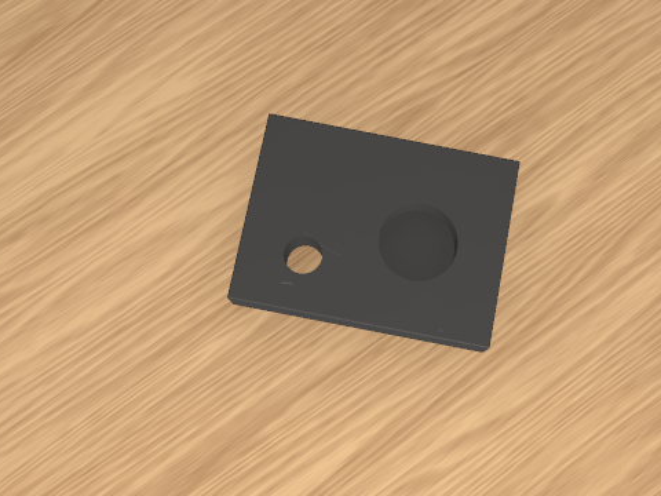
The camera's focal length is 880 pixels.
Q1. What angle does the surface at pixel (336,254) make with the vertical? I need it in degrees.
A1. 90°

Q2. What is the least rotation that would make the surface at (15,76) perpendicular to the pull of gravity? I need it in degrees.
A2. 0°

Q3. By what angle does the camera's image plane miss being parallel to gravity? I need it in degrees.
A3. 79°

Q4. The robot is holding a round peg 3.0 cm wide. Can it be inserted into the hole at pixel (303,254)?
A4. no

